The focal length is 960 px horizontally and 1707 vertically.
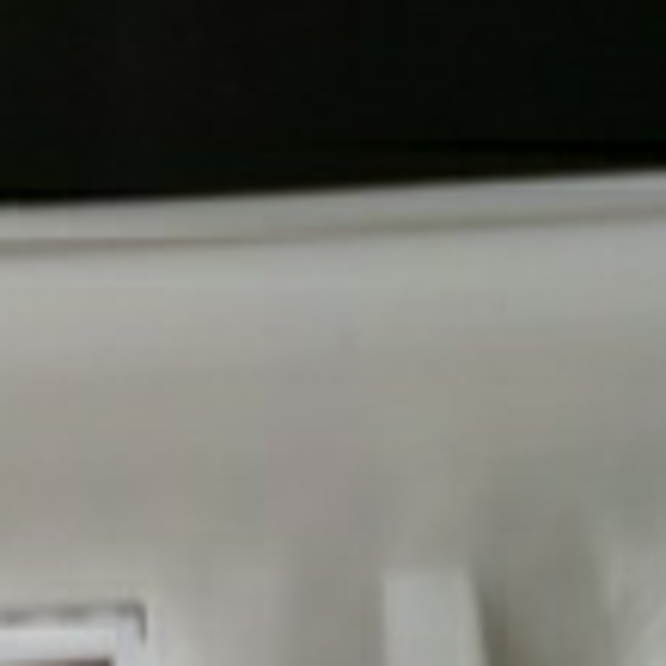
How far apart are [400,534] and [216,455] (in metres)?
0.016

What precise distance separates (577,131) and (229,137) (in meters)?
0.051

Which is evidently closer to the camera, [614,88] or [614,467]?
[614,467]

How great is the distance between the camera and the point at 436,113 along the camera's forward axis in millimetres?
140

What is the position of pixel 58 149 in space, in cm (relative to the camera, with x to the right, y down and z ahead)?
(-4.0, -1.5, 14.1)

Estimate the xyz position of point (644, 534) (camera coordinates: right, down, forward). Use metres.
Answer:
(0.026, 0.010, 0.080)

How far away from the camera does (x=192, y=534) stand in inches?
3.14

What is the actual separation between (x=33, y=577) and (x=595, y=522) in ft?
0.152

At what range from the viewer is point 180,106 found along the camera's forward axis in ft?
0.459

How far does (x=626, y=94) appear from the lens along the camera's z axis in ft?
0.458

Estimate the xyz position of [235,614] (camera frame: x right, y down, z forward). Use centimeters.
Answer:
(-0.8, 1.3, 8.1)

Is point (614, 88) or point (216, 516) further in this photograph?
point (614, 88)

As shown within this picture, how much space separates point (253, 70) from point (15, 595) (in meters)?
0.069

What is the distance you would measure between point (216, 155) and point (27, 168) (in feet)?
0.089

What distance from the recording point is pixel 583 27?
0.138 meters

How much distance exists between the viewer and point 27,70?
0.139 m

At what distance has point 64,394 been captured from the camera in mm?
77

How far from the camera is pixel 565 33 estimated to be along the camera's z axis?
0.454ft

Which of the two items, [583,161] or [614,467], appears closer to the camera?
[614,467]

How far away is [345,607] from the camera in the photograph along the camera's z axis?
0.266ft
